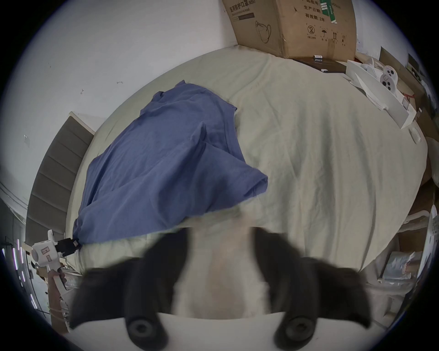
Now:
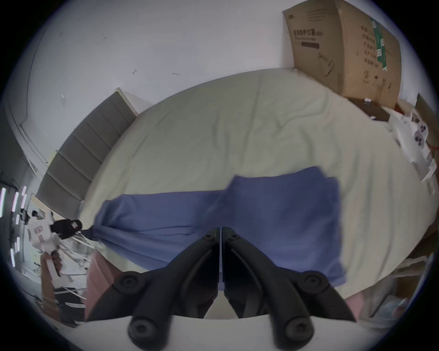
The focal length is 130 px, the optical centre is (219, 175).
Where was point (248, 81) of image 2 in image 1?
[187, 69]
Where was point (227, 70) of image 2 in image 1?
[169, 64]
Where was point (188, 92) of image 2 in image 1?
[134, 97]
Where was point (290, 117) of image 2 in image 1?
[218, 91]
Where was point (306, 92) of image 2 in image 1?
[244, 61]
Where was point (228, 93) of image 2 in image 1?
[165, 86]
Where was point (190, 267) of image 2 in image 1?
on the gripper
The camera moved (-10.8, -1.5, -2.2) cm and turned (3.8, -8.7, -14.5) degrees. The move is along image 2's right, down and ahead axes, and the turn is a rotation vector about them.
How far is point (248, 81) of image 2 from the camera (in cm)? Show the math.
Match in image 1: (187, 69)
Lens distortion: too large to triangulate
Estimated depth ≈ 57.7 cm
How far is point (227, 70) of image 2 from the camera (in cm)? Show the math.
Match in image 1: (169, 64)
Lens distortion: too large to triangulate
Estimated depth ≈ 77.3 cm
